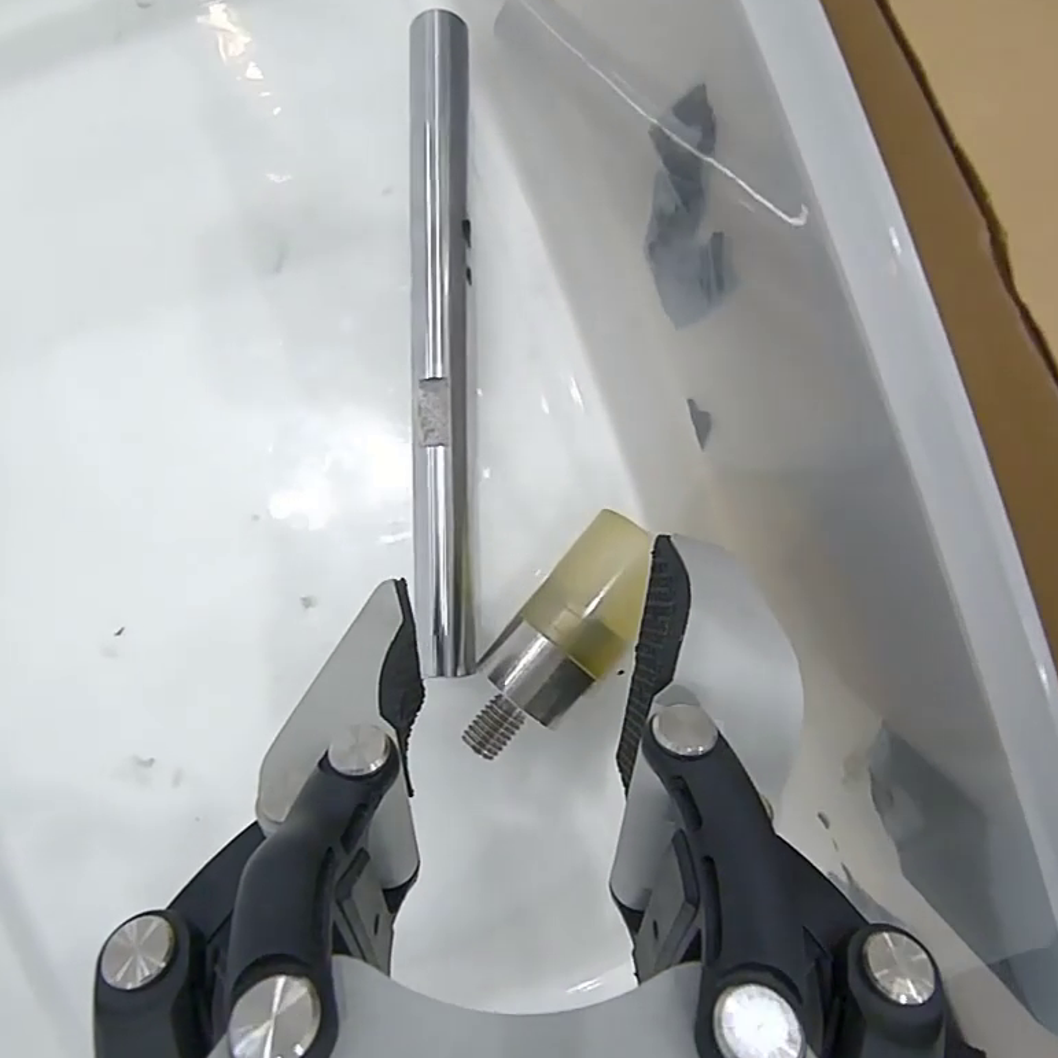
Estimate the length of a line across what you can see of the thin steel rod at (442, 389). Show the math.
True size ≈ 15.5 cm
Edge pixels: (439, 10), (445, 677)
Size in the image = √((445 − 439)² + (677 − 10)²) = 667 px
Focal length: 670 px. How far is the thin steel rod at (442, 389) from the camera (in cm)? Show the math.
Depth = focal length × true size ÷ size in the image = 670 × 15.5 ÷ 667 = 15.6 cm
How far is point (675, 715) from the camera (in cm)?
8.2
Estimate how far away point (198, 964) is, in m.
0.072
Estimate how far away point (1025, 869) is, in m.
0.076
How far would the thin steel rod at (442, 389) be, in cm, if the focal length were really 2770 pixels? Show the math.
Depth = focal length × true size ÷ size in the image = 2770 × 15.5 ÷ 667 = 64.4 cm
